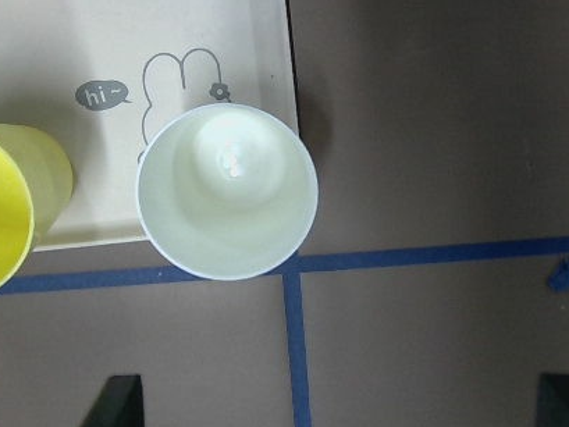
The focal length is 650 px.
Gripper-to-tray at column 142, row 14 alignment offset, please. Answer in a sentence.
Adjust 9.5 centimeters to the left and 11.1 centimeters up.
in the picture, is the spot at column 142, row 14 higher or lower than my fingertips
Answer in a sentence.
The spot at column 142, row 14 is higher in the picture.
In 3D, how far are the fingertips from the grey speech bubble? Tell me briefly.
roughly 23.9 centimeters
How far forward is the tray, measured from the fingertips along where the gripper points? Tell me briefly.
Roughly 19.4 centimeters ahead of the tips.
